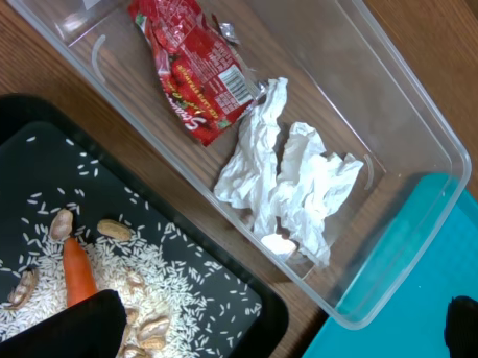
my fingertips and the red wrapper seen at x=202, y=78: how far apart? Measure in inches. Tell me briefly.
Answer:
About 9.2 inches straight-line.
Would you say the carrot seen at x=79, y=281 is less than 20 inches from the gripper's fingertips?
Answer:
Yes.
